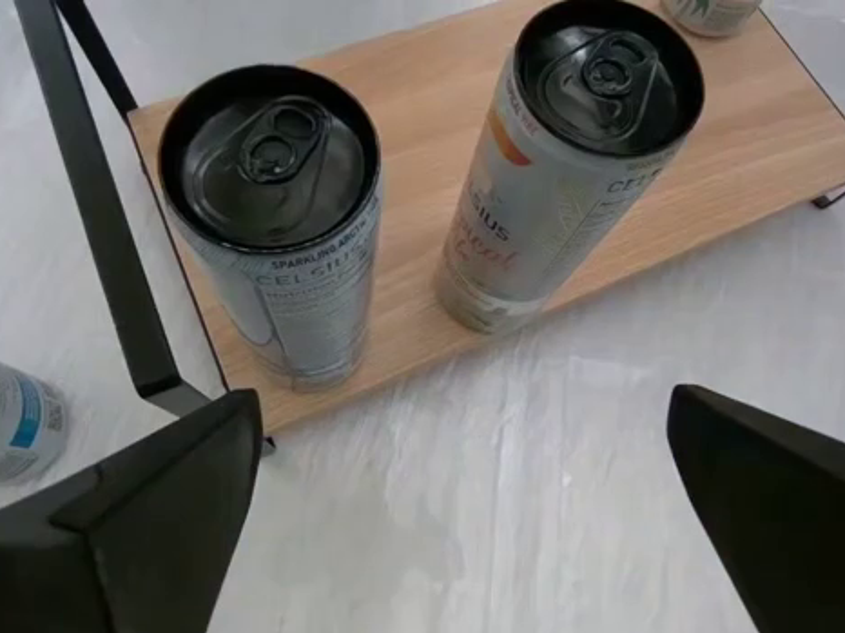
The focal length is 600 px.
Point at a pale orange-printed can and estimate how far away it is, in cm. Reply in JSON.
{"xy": [568, 164], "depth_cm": 16.4}
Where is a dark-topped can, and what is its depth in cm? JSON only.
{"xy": [272, 216], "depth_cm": 14.5}
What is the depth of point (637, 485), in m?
0.325
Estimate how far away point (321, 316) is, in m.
0.181
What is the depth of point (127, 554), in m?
0.064
